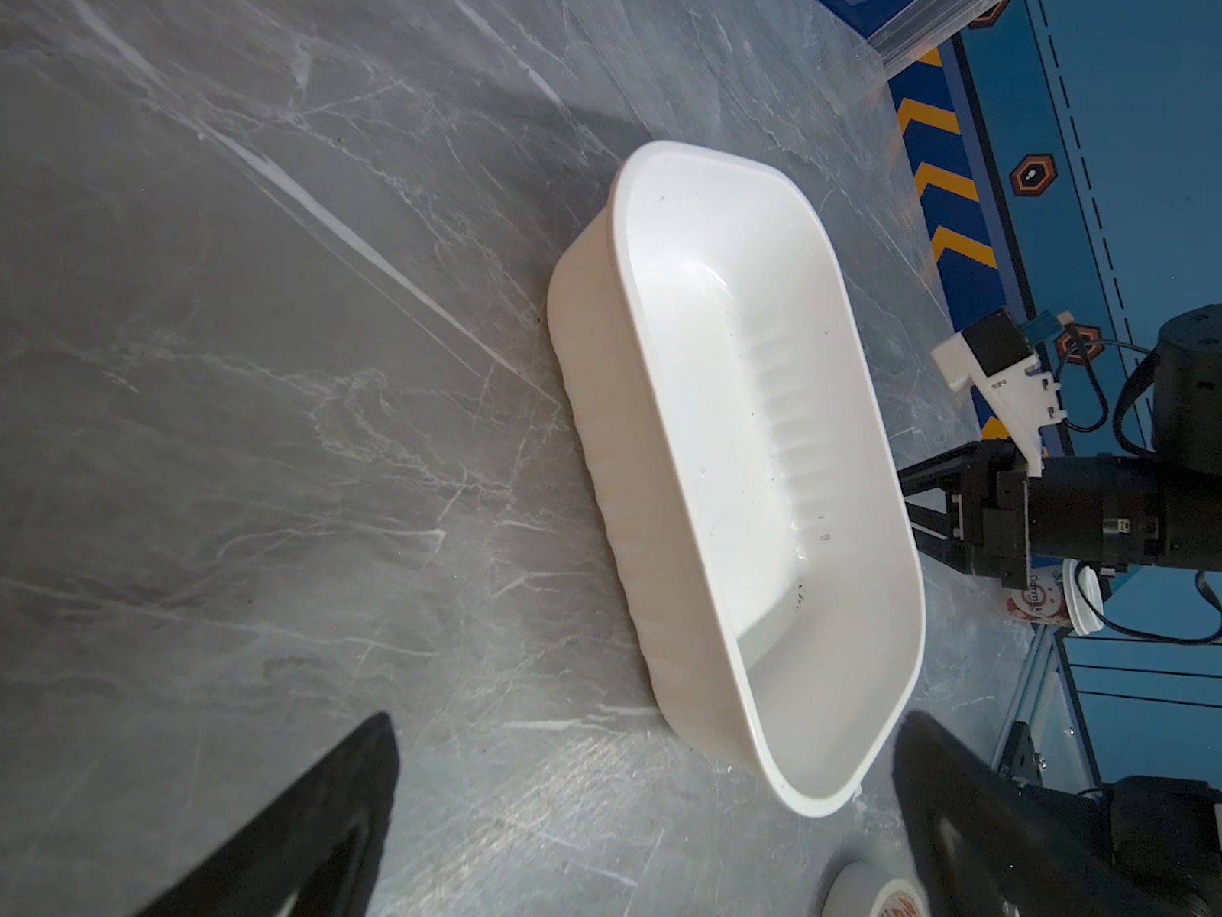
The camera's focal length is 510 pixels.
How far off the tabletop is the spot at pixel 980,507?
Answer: 8.5 cm
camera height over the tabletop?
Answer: 18.1 cm
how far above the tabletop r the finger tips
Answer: 10.4 cm
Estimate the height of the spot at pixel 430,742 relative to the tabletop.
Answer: 0.0 cm
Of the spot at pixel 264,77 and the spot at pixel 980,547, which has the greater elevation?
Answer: the spot at pixel 980,547
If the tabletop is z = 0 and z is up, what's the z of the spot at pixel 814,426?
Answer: 3.0 cm
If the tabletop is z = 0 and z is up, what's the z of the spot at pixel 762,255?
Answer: 3.4 cm
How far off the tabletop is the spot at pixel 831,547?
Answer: 1.9 cm
